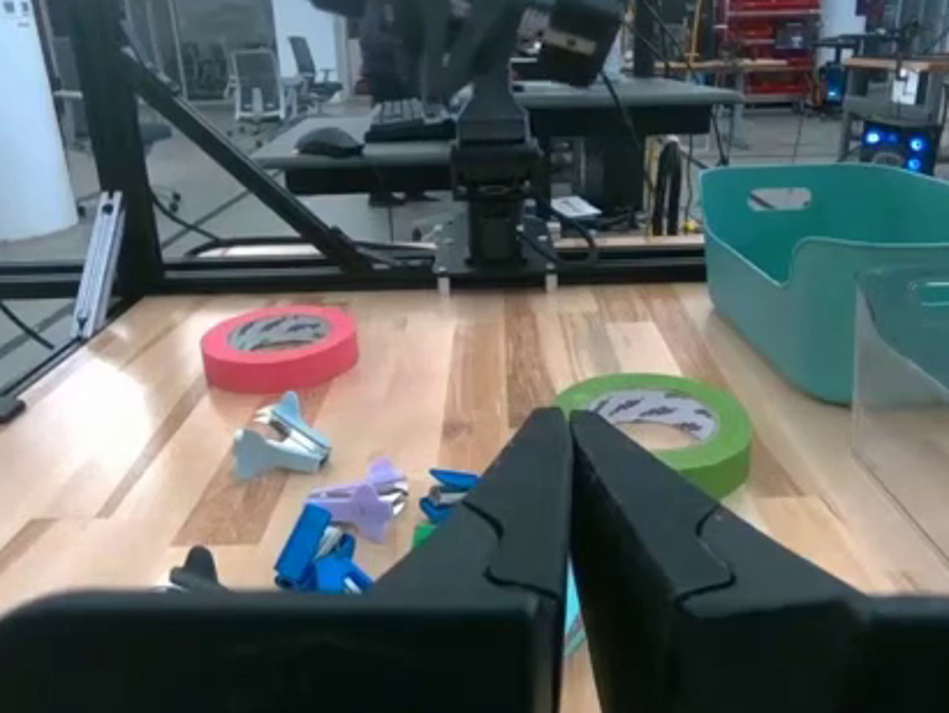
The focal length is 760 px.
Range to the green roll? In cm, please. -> 48.3 cm
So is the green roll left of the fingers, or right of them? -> right
